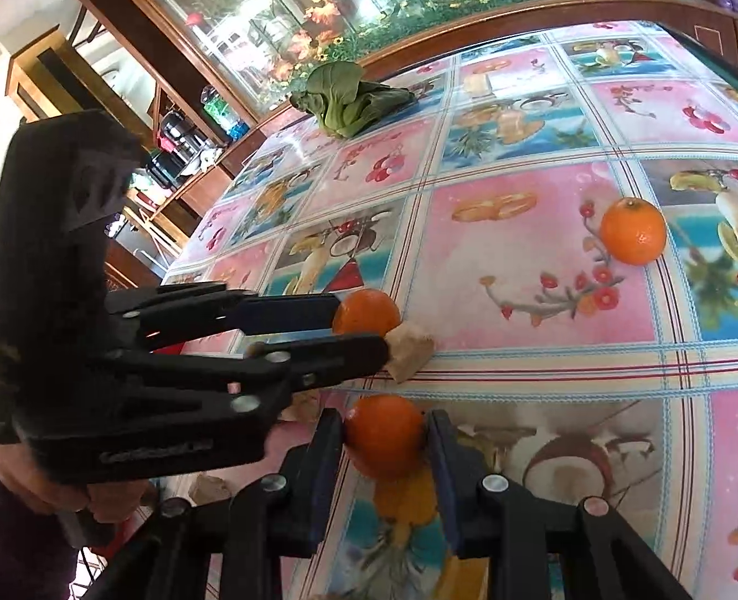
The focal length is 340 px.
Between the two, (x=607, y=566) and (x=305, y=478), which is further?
(x=305, y=478)

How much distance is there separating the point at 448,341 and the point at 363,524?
0.09m

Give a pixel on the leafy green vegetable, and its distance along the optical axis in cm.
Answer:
(352,98), 36.4 cm

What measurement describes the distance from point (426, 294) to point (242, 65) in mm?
1556

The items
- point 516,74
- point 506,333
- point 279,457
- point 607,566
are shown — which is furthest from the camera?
point 516,74

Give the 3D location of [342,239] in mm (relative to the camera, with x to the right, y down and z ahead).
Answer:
(-20, -47, 258)

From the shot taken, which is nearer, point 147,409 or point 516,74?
point 147,409

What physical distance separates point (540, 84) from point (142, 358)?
383mm

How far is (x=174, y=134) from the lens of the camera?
5.004 ft

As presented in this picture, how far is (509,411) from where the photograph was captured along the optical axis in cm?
12.0

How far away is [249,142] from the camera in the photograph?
1389mm

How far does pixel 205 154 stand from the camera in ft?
4.56

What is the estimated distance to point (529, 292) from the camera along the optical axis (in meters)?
0.15

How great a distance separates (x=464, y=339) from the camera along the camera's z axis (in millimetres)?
151

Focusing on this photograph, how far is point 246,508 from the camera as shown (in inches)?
2.37

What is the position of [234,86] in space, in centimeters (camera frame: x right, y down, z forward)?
(-60.8, -97.3, 123.0)

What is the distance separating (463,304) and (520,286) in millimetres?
30

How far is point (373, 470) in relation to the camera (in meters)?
0.11

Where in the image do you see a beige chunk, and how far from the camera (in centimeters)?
[409, 350], 14.7 centimeters
